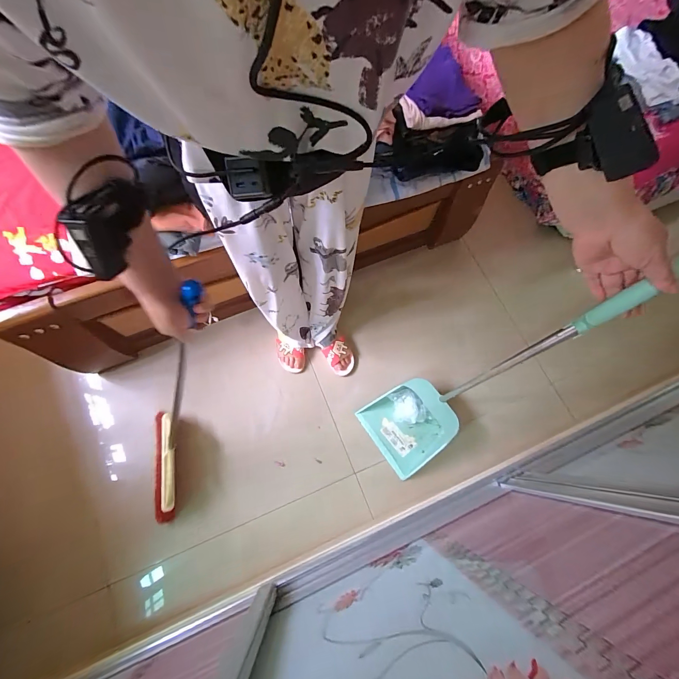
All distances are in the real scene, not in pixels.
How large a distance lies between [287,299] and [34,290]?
0.620m

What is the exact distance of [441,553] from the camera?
0.758m

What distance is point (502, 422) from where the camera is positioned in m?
1.250

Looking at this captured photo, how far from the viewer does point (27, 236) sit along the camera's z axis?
826 mm

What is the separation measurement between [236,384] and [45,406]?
3.663ft

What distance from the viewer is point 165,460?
3.203ft

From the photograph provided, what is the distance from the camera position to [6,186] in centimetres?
86.9

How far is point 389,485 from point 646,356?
98.2 cm

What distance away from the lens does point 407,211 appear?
127.5cm

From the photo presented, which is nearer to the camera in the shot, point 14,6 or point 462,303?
point 14,6

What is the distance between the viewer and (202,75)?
0.255 metres

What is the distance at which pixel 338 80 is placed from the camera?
0.287m

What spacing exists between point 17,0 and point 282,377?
1.048m

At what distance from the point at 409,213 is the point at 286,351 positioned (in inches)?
28.32

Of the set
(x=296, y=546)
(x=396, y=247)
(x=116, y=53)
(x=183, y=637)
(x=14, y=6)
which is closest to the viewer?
(x=14, y=6)

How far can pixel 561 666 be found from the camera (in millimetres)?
350

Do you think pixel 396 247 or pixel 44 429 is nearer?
pixel 396 247

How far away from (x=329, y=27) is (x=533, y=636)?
0.652m

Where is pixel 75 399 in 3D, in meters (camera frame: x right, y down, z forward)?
(-1.377, 0.312, 1.715)

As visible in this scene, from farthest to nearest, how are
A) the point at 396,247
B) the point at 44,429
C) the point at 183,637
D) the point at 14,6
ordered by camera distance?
the point at 44,429, the point at 396,247, the point at 183,637, the point at 14,6

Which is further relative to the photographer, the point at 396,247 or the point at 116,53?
the point at 396,247

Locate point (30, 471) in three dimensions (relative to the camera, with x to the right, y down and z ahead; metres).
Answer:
(-1.283, 0.546, 1.364)

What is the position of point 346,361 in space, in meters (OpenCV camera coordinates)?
(0.027, 0.079, 1.187)
